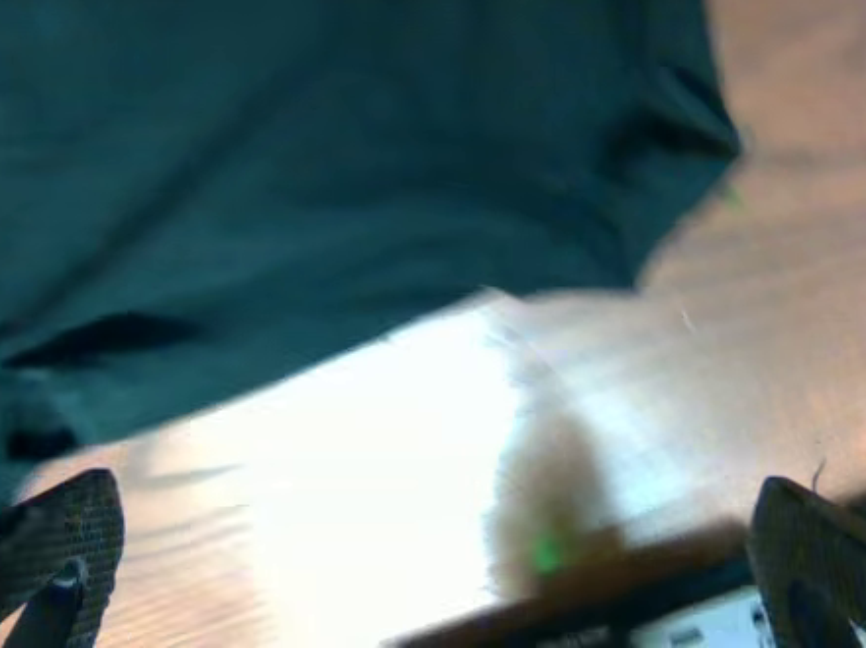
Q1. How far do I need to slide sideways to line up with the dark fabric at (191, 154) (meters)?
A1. 0.100 m left

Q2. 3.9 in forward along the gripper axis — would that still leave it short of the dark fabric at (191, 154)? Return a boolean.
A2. true

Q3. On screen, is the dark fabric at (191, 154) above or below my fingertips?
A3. above

